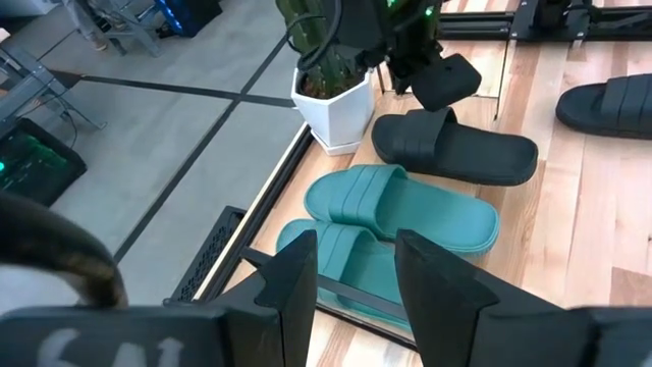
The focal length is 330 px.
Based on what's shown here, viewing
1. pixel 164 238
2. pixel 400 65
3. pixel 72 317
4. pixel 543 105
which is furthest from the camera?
pixel 164 238

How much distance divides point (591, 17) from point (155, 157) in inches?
88.28

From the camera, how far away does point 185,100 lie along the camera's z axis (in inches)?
96.56

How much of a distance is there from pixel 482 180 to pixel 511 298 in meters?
0.419

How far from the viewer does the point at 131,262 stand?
169.1 centimetres

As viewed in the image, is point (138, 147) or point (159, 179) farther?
point (138, 147)

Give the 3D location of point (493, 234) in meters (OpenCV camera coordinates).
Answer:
(0.195, 0.057, 0.387)

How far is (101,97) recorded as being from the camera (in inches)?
112.59

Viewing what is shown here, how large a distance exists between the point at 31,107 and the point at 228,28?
161.5cm

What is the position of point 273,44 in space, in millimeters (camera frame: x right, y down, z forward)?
(-428, -1112, 2570)

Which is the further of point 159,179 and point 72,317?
point 159,179

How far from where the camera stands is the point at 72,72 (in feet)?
10.951

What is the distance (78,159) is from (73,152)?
5.5cm

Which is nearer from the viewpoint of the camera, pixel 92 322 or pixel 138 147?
pixel 92 322

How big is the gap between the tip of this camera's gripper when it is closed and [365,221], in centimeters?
33.3

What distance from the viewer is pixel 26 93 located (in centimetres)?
209.3

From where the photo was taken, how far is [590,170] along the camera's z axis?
472 millimetres

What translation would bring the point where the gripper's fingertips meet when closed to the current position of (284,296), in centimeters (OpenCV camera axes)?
(-1.8, 0.2, -4.7)

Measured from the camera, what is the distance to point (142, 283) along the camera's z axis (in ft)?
5.235

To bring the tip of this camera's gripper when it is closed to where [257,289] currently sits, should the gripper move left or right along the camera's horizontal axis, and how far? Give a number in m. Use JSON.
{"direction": "left", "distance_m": 0.024}

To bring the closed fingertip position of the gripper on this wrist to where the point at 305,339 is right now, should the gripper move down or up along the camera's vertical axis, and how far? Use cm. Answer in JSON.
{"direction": "down", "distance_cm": 1.9}

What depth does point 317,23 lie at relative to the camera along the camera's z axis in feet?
1.519

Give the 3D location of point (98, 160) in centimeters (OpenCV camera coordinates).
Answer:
(-163.0, -18.5, 231.7)

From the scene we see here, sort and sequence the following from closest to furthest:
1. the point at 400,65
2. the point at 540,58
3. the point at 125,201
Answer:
the point at 400,65, the point at 540,58, the point at 125,201

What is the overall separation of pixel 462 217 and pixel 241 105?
80.32 inches

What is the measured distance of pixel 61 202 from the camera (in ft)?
7.039

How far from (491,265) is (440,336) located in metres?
0.421
